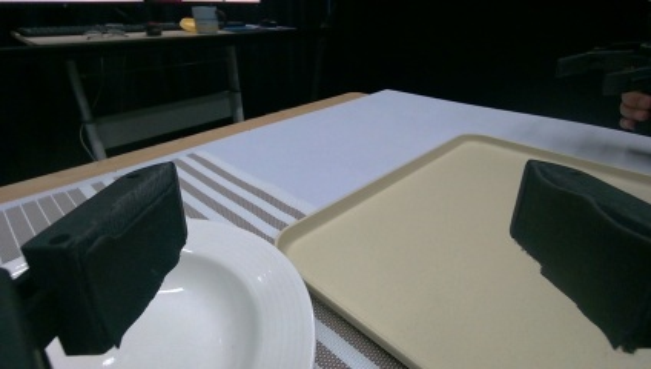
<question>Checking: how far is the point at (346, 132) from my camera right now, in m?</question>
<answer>0.537 metres</answer>
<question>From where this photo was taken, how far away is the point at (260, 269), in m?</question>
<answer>0.211 metres</answer>
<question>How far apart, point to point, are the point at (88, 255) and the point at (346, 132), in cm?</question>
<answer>49.5 centimetres</answer>
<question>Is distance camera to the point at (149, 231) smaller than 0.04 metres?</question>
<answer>no</answer>
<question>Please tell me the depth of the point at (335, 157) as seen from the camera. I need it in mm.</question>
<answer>449 millimetres</answer>
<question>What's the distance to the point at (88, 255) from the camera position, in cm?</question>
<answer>5.7 centimetres</answer>
